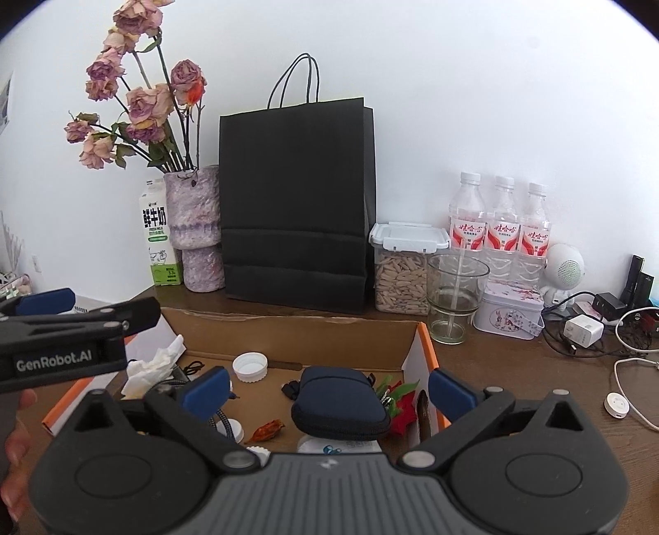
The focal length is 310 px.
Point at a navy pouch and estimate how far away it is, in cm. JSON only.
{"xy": [337, 403], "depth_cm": 20.9}
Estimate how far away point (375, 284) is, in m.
0.474
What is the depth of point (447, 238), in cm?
43.4
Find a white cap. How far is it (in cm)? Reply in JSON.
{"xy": [465, 177], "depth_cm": 42.4}
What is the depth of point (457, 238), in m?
0.447
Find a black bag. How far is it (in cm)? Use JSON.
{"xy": [296, 168], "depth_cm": 42.4}
